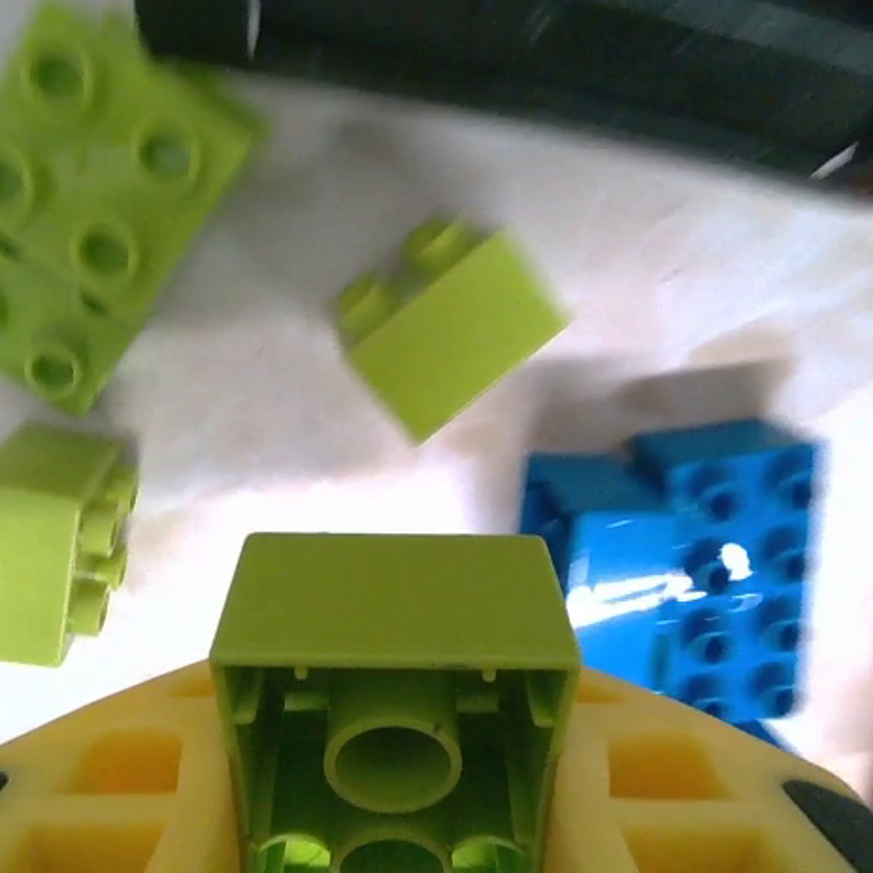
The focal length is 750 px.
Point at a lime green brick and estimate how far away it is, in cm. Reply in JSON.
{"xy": [42, 510], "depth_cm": 11.7}
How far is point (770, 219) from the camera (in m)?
0.148
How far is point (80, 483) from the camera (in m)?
0.124
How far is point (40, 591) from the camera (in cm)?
12.0
